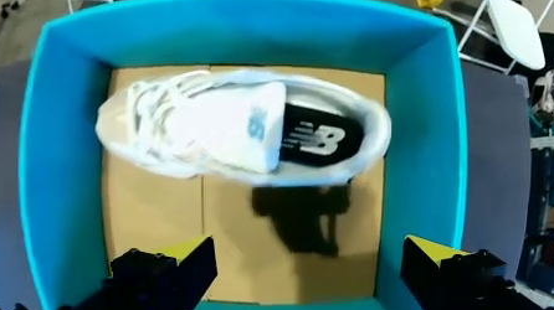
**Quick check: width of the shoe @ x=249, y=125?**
7.9 centimetres.

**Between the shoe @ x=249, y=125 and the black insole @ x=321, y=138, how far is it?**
8.9 centimetres.

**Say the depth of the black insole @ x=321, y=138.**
25.0 centimetres.

